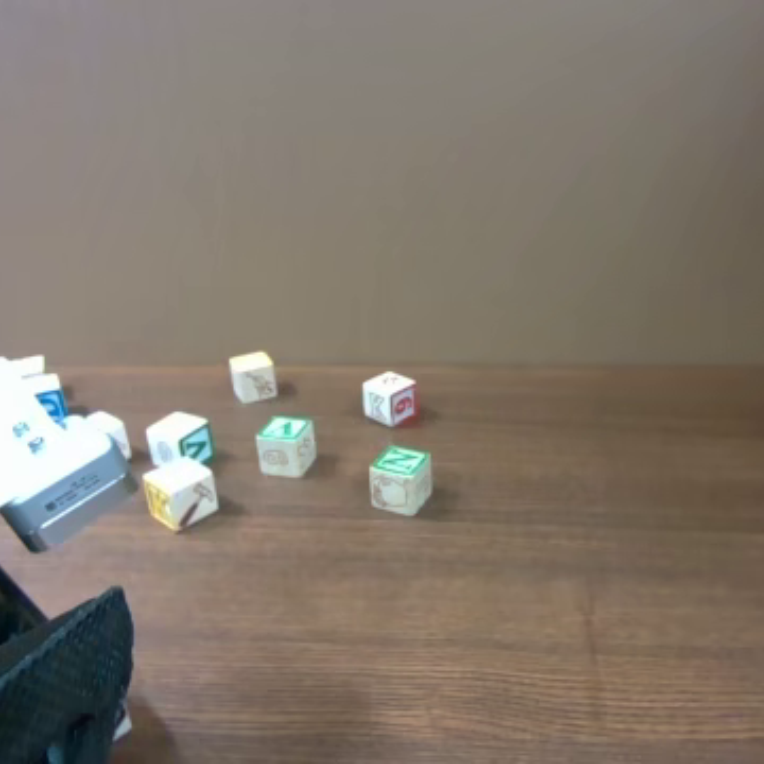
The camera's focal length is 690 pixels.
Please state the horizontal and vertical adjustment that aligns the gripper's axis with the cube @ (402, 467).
You'd move 4.0 centimeters to the left and 15.4 centimeters down.
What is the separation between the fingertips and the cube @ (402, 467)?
It measures 33.3 centimeters.
